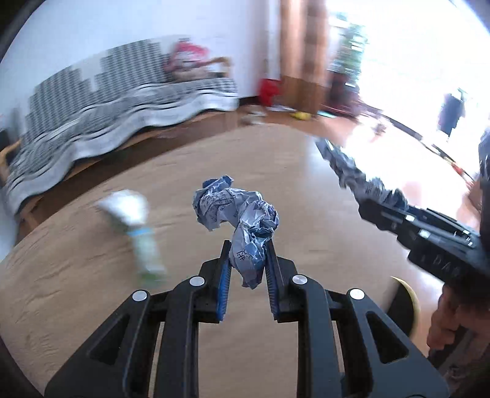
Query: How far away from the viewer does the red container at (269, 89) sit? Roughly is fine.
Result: Depth: 80 in.
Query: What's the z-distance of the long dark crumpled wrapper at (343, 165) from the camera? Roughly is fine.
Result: 6 in, roughly.
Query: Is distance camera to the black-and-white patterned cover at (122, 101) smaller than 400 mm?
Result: no
